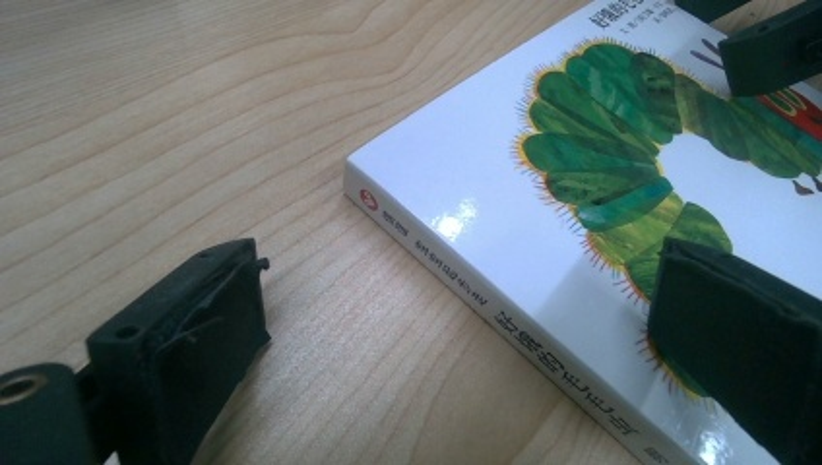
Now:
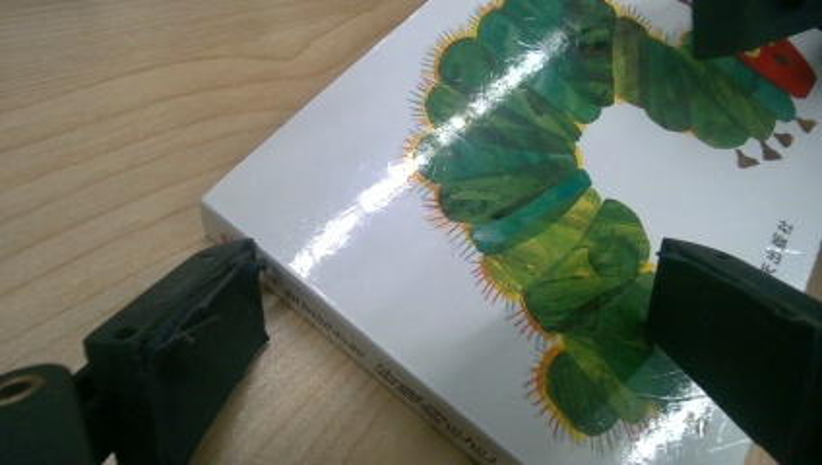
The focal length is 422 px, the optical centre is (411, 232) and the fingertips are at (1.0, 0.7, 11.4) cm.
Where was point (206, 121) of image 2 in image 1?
[286, 94]
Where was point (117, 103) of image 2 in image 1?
[211, 87]
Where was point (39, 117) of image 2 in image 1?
[153, 104]
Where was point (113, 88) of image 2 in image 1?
[205, 74]
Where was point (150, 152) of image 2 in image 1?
[243, 126]
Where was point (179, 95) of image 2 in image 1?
[260, 74]
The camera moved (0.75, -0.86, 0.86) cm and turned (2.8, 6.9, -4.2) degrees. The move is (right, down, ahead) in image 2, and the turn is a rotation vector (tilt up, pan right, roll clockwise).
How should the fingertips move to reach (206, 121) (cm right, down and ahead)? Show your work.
In image 1: (286, 94)
Lens distortion: small
Corrected for the turn = (286, 94) rotated by (-2.8, -6.9, 4.2) degrees = (241, 100)
Disparity in x = 241 - 206 = 35 px
Pixels from centre = 241 - 411 = -170 px
Depth = (focal length × move right - pixels from centre × move ahead) / disparity = (422 × 0.75 - (-170) × 0.86) / 35 = (316.5 - (-146.2)) / 35 = 462.7 / 35 = 13.2 cm
Right of the camera = (x - centre x) × depth / focal length = (206 - 411) × 13.2 / 422 = -6.4 cm
Down from the camera = (y - centre y) × depth / focal length = (121 - 232) × 13.2 / 422 = -3.5 cm
From the fingertips = (right, down, depth) - fingertips = (-6.4, -3.5, 13.2) - (1.0, 0.7, 11.4) = (-7.4, -4.2, 1.8) cm
Between the fingers? no
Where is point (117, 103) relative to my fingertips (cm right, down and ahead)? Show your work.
In image 1: (211, 87)
Lens distortion: small
Corrected for the turn = (211, 87) rotated by (-2.8, -6.9, 4.2) degrees = (160, 84)
Disparity in x = 160 - 117 = 43 px
Pixels from centre = 160 - 411 = -251 px
Depth = (focal length × move right - pixels from centre × move ahead) / disparity = (422 × 0.75 - (-251) × 0.86) / 43 = (316.5 - (-215.86)) / 43 = 532.36 / 43 = 12.4 cm
Right of the camera ≈ -8.8 cm
Down from the camera ≈ -3.8 cm
From the fingertips = (right, down, depth) - fingertips = (-8.8, -3.8, 12.4) - (1.0, 0.7, 11.4) = (-9.8, -4.5, 1.0) cm
Between the fingers? no
